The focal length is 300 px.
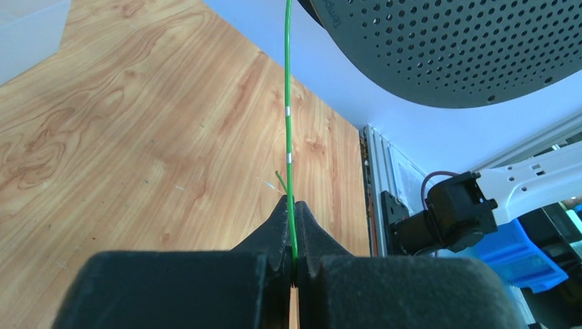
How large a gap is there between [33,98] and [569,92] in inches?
34.32

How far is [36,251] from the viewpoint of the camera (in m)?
0.182

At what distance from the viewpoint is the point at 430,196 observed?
0.425 meters

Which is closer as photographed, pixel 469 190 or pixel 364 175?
pixel 469 190

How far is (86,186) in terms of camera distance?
220 mm

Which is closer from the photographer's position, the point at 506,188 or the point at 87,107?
the point at 87,107

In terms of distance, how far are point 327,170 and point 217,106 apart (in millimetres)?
192

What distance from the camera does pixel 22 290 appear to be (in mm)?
168

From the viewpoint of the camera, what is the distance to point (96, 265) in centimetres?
3.4

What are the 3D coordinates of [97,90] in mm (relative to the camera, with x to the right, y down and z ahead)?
(-184, -71, 270)

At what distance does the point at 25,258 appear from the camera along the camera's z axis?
0.177 metres

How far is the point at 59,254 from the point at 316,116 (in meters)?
0.432

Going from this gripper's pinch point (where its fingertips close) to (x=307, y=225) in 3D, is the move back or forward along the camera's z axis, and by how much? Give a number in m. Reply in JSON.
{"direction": "back", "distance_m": 0.045}

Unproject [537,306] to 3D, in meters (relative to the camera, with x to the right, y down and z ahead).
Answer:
(0.646, 0.372, 0.785)

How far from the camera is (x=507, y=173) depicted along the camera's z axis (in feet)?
1.239

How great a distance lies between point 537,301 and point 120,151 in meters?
1.045

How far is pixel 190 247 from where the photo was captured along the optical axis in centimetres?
24.9

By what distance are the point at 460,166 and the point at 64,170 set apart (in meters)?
0.813

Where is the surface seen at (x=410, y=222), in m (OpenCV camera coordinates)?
(0.176, 0.085, 0.456)

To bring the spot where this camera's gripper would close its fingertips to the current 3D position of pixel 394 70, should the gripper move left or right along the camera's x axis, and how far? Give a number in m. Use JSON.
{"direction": "right", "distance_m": 0.042}

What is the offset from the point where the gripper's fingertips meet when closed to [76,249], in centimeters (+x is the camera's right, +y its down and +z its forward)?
(-14.6, 3.6, 4.6)

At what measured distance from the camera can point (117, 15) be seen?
0.342m

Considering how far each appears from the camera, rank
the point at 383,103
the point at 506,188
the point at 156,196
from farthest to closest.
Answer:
the point at 383,103 → the point at 506,188 → the point at 156,196

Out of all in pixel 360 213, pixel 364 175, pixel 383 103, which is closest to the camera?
pixel 360 213

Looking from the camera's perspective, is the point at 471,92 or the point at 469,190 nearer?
the point at 471,92

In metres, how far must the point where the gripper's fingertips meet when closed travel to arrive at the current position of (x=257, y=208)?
0.181

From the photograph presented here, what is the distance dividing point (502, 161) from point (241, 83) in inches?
25.62
